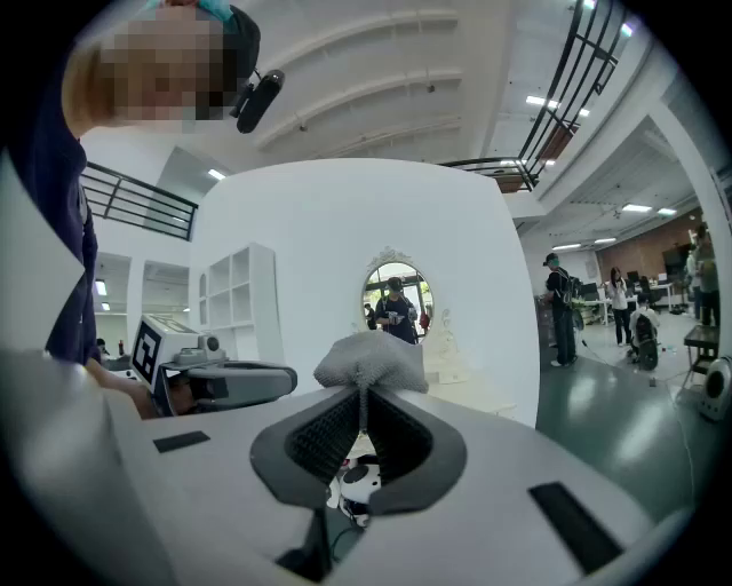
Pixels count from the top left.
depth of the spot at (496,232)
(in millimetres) 968 mm.
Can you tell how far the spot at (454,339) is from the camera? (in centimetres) 99.2 cm.
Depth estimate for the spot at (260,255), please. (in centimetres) 128.1 cm.
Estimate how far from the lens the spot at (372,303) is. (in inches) 46.0 in.
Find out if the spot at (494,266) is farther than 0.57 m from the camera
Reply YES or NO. YES.
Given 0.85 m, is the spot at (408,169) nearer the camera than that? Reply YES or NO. NO.
